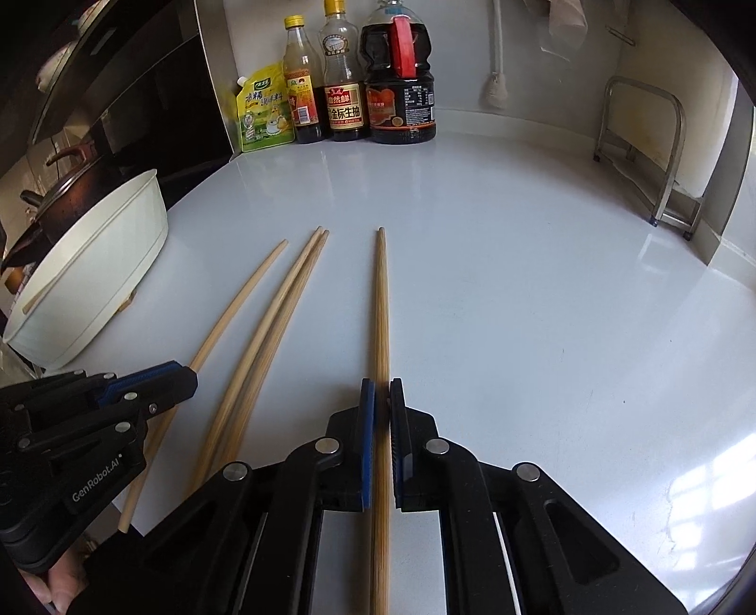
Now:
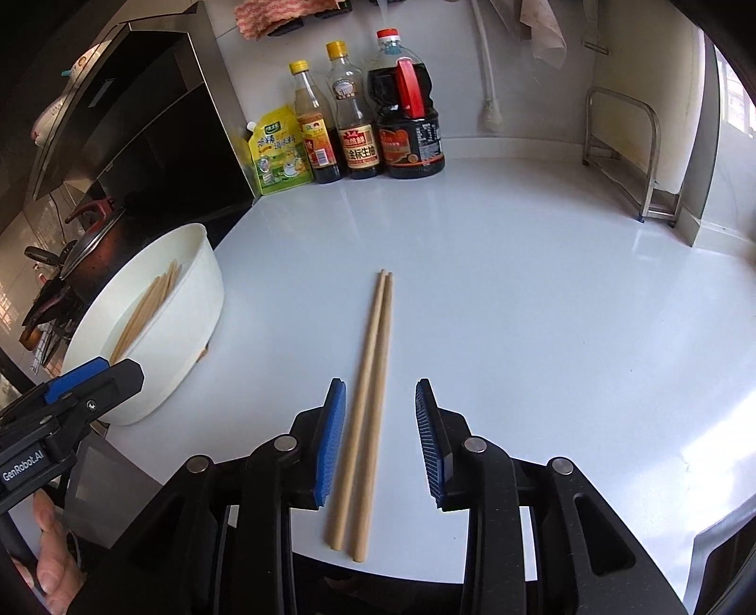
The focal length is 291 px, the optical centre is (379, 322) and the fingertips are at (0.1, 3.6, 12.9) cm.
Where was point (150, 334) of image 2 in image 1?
[68, 274]
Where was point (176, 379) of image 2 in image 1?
[94, 327]
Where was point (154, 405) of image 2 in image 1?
[73, 352]
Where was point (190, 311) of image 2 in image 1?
[114, 256]
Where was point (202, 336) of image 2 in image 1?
[126, 284]
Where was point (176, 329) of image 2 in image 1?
[96, 274]
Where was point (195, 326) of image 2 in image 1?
[118, 273]
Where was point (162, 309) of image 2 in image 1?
[85, 251]
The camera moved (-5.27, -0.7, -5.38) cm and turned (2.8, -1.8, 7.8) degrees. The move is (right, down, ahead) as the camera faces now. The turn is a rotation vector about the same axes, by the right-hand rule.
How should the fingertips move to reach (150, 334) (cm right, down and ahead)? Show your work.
In image 1: (68, 274)
Lens distortion: too large to triangulate
Depth ≈ 18.5 cm
Right of the camera ≈ -18.9 cm
Down from the camera ≈ 1.0 cm
Offset = (right, down, depth) − fingertips = (-18.9, 1.0, 18.5) − (0.1, 3.6, 12.9) = (-19.0, -2.6, 5.6) cm
Would closing now pinch that exact spot? no
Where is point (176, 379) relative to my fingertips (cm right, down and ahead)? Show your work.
In image 1: (94, 327)
Lens distortion: too large to triangulate
Depth ≈ 22.7 cm
Right of the camera ≈ -19.6 cm
Down from the camera ≈ 5.5 cm
Offset = (right, down, depth) − fingertips = (-19.6, 5.5, 22.7) − (0.1, 3.6, 12.9) = (-19.7, 1.9, 9.8) cm
Would closing now pinch that exact spot? no
